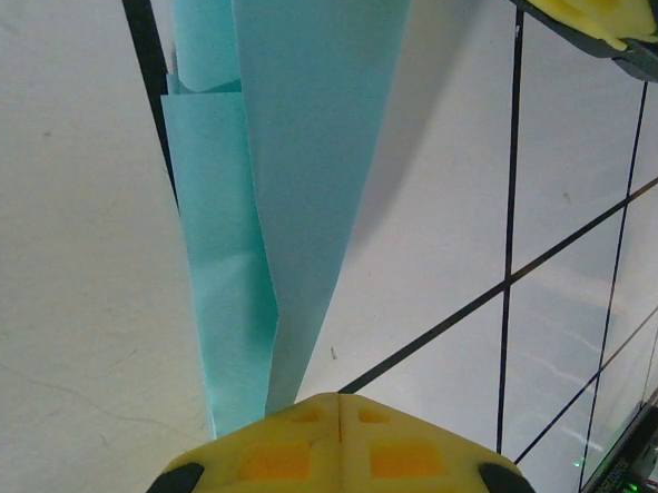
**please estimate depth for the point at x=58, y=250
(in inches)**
2.5 in

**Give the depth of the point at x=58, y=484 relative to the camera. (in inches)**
2.8 in

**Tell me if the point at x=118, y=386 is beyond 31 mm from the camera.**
yes

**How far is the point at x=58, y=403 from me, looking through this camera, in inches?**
2.7 in

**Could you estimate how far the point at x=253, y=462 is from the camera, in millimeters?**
70 mm

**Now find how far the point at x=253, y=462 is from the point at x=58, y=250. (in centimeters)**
4.4 cm

